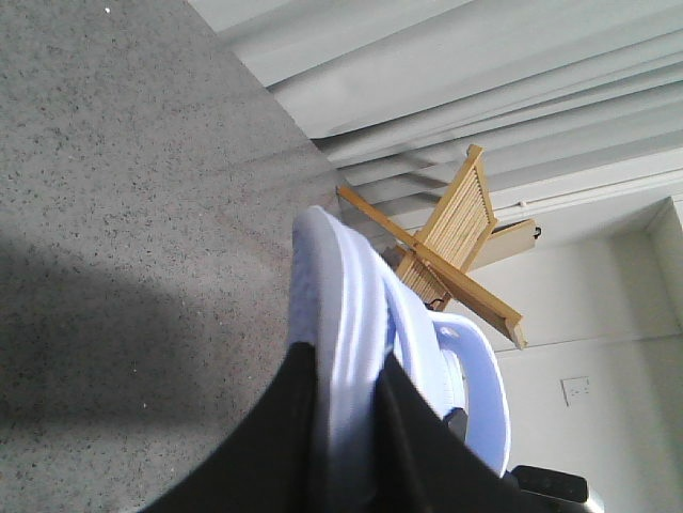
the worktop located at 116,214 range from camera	0.401 m.
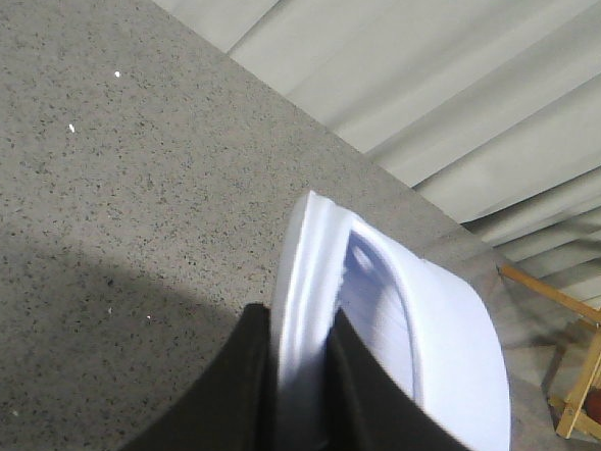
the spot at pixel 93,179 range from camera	0.337 m.
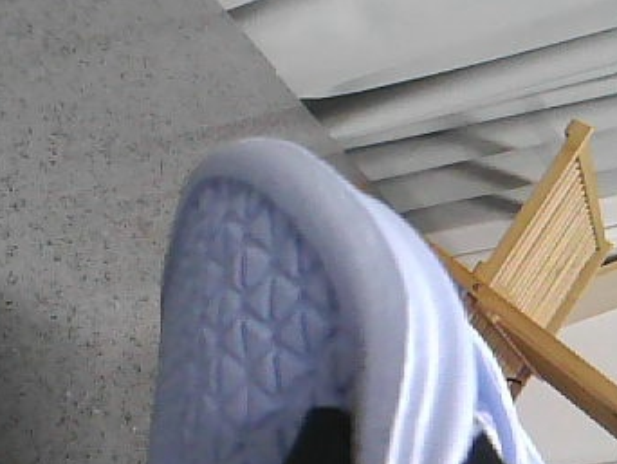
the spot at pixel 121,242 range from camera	0.516 m.
